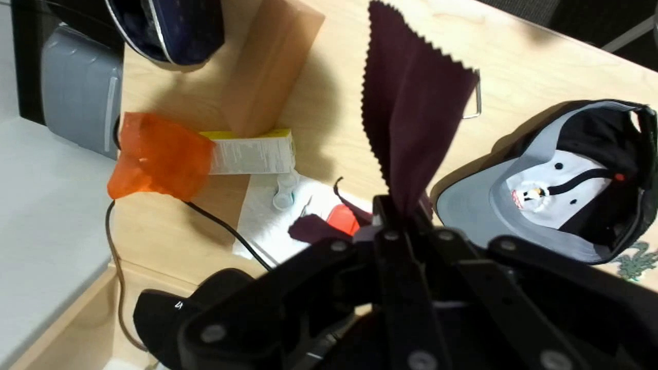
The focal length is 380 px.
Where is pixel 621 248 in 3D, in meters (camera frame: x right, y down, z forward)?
(0.345, 0.075, 0.449)

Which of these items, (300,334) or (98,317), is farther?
(98,317)

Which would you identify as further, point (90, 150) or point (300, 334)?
point (90, 150)

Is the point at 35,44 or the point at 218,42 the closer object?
the point at 218,42

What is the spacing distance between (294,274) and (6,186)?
4.286 feet

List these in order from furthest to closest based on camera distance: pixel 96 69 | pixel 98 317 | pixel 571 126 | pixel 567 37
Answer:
pixel 96 69
pixel 98 317
pixel 571 126
pixel 567 37

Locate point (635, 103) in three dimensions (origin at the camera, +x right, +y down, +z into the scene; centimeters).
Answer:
(32.8, -8.9, 40.8)

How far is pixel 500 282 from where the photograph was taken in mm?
97

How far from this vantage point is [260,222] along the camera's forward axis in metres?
0.57

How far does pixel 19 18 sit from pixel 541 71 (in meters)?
1.42

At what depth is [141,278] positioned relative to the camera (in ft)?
2.15

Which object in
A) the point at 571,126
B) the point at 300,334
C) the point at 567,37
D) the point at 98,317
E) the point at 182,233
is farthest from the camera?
the point at 98,317

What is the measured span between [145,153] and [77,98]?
83.2cm

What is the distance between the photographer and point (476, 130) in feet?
1.56

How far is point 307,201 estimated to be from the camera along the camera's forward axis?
1.793 feet

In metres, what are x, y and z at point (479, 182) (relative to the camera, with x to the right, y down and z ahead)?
(0.185, -0.005, 0.471)

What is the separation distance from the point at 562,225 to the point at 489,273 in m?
0.50

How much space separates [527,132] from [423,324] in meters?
0.46

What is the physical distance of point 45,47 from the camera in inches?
41.63

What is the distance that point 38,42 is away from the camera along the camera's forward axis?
116.1 cm

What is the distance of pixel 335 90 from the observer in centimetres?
47.3

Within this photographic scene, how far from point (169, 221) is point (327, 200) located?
0.26 metres

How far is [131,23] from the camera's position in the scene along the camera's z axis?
1.189ft
